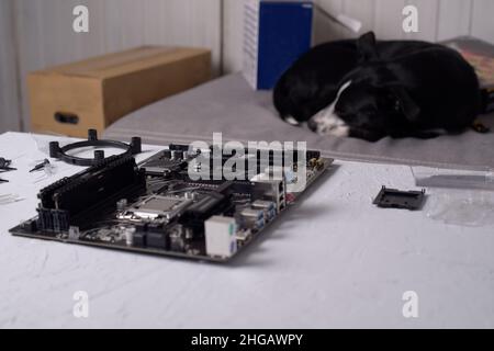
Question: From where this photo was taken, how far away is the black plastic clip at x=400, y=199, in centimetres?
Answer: Maybe 110.4 centimetres.

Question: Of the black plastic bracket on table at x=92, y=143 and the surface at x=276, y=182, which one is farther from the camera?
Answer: I think the black plastic bracket on table at x=92, y=143.

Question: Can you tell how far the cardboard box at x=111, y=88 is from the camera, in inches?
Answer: 72.0 inches or so.

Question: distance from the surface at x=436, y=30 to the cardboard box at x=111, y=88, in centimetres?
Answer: 71.3 centimetres

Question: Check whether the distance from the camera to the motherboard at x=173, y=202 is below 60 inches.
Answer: Yep

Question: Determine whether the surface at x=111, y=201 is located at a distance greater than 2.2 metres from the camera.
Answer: Nope

